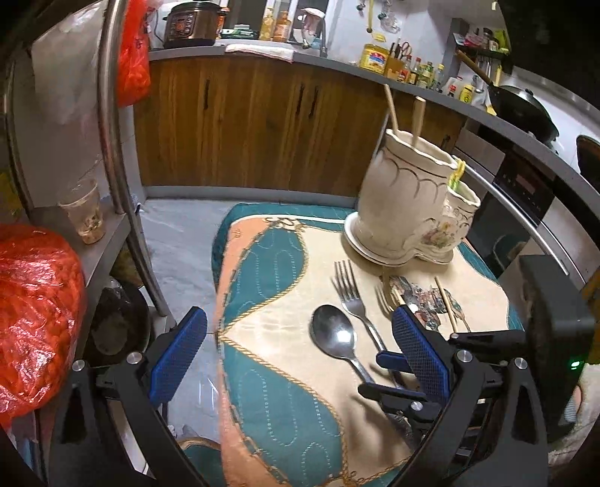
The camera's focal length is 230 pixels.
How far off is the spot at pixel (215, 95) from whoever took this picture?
77.8cm
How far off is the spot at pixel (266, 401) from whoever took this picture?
14.1cm
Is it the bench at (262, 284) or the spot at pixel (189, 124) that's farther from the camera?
the spot at pixel (189, 124)
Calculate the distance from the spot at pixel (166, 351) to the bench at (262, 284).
15.1cm
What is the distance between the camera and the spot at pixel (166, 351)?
7.1cm
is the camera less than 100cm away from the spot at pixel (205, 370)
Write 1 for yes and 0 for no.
1
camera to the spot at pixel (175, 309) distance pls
69.1cm
